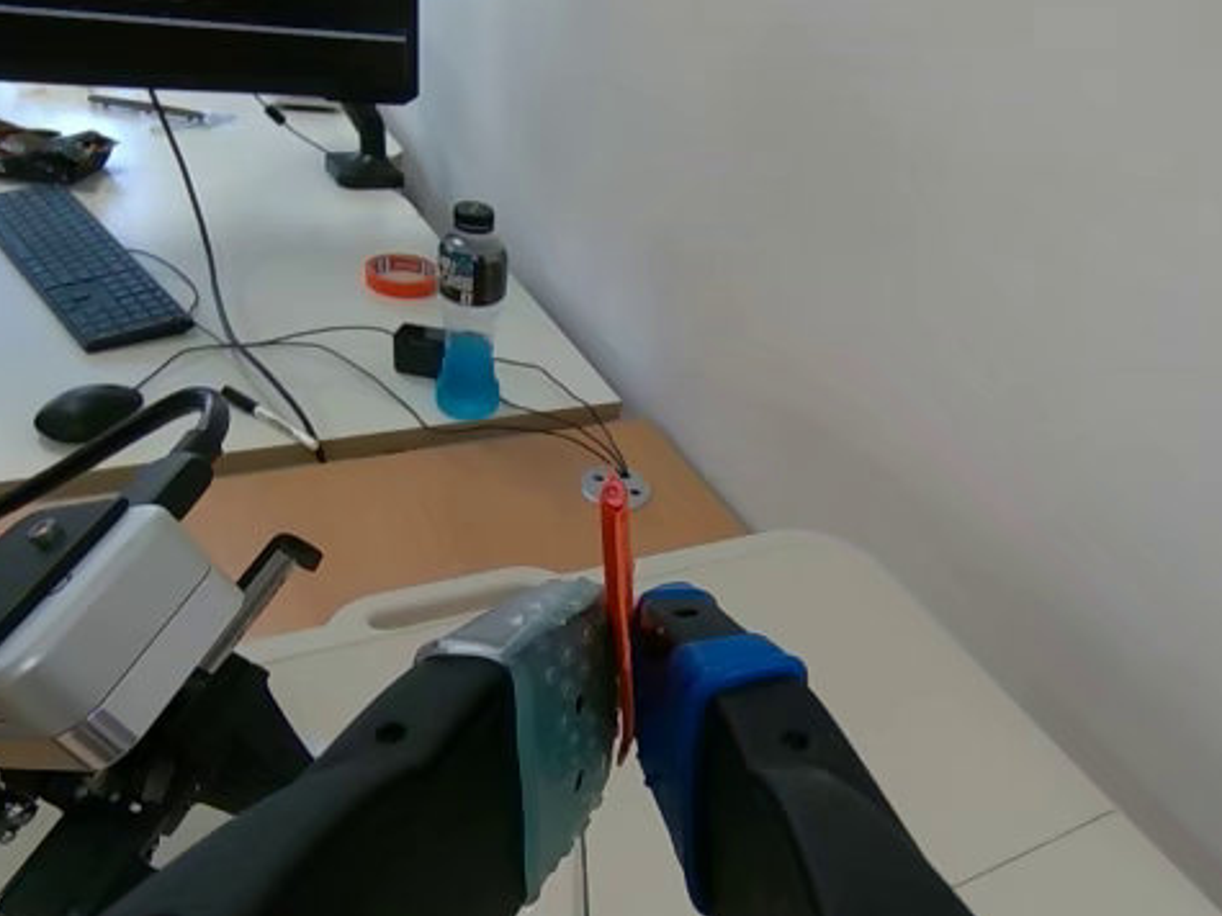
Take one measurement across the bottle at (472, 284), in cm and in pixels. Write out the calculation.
Physical size ≈ 22.9 cm
Opposite edges: (470, 418), (474, 202)
Apparent size = √((474 - 470)² + (418 - 202)²) = 216 px
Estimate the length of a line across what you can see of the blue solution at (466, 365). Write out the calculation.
Physical size ≈ 9.1 cm
Opposite edges: (466, 333), (466, 418)
Apparent size = 418 - 333 = 85 px
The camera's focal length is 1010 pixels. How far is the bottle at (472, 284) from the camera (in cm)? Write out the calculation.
Distance from the camera = focal length · physical size / apparent size = 1010 · 22.9 / 216 = 107.1 cm
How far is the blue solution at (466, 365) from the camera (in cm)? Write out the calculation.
Distance from the camera = focal length · physical size / apparent size = 1010 · 9.1 / 85 = 108.1 cm
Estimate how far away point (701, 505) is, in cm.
107.5
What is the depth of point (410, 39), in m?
1.252
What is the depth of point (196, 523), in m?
0.902
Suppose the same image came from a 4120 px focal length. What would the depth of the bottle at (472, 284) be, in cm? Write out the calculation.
Distance from the camera = focal length · physical size / apparent size = 4120 · 22.9 / 216 = 436.8 cm
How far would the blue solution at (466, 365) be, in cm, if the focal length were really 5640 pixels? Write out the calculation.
Distance from the camera = focal length · physical size / apparent size = 5640 · 9.1 / 85 = 603.8 cm
